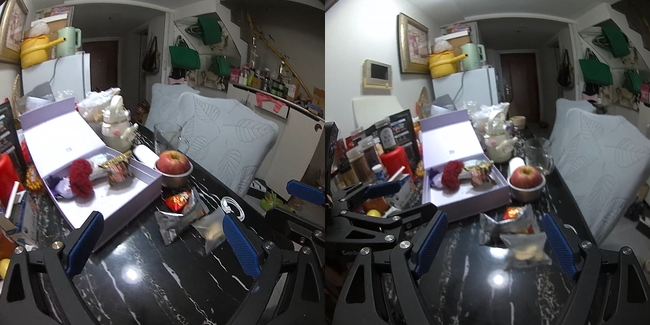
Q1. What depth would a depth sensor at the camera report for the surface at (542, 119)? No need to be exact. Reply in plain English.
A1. Estimated at 148 inches.

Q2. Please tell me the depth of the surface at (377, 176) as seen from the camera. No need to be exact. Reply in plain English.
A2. Maybe 15 inches.

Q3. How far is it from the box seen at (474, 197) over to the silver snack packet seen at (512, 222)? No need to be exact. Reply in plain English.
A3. My estimate is 4 inches.

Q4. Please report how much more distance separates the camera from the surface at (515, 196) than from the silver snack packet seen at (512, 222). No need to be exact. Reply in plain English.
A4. By about 4 inches.

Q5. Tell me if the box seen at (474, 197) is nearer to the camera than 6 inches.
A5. No.

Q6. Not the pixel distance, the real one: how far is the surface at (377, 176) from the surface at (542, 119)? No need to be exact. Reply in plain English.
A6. Looks like 157 inches.

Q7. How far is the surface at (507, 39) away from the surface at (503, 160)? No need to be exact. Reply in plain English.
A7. It comes to 119 inches.

